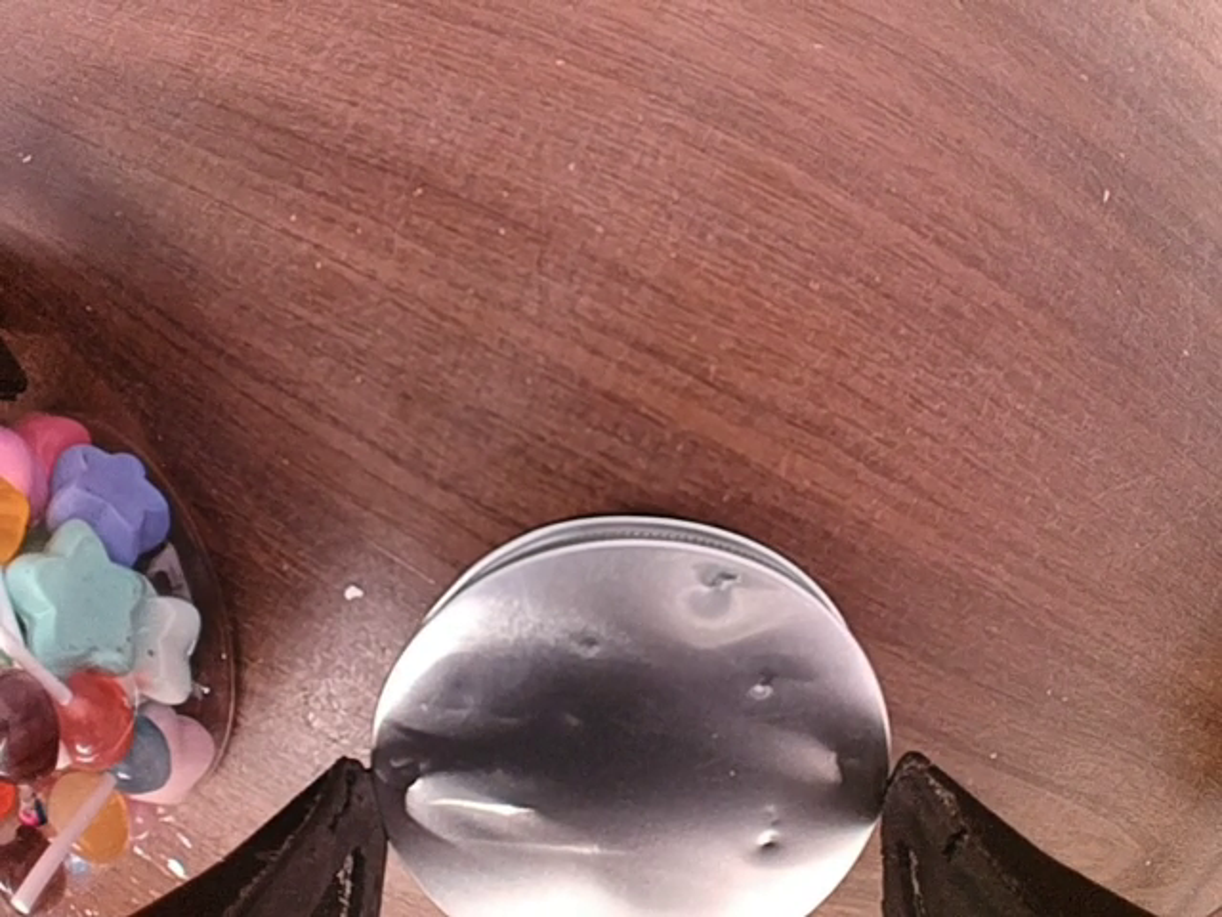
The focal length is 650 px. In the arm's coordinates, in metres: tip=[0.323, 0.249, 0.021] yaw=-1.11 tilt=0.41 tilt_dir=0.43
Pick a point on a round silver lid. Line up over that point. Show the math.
Round silver lid: at (631, 726)
Where the gripper would land: (630, 801)
Gap right in the picture ~ 0.000 m
Gap up in the picture ~ 0.016 m
Picture right, in the arm's axes = (cos(yaw), sin(yaw)) = (cos(-1.11), sin(-1.11)) = (0.445, -0.896)
Picture up, in the arm's axes = (-sin(yaw), cos(yaw)) = (0.896, 0.445)
Move = gap right * picture right + gap up * picture up = 0.000 * (0.445, -0.896) + 0.016 * (0.896, 0.445) = (0.014, 0.007) m
Target = tip + move = (0.323, 0.249) + (0.014, 0.007) = (0.337, 0.256) m
Length of the move = sqrt(0.014**2 + 0.007**2) = 0.016 m
Lined up to begin with (within 0.02 m)? 0.016 < 0.02, so yes
